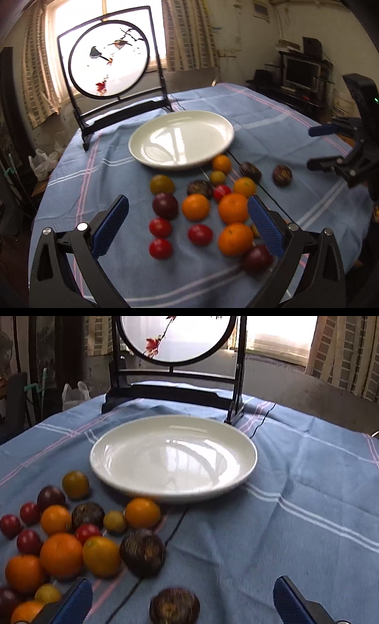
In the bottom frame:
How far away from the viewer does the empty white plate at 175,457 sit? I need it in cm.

about 37.8 cm

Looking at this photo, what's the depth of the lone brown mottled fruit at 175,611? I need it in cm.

about 15.2 cm

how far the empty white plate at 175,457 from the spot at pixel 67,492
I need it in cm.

about 17.6 cm

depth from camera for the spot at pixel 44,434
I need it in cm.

about 47.6 cm

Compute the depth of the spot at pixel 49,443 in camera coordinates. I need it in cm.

about 44.0 cm

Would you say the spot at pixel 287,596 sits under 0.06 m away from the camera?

nope

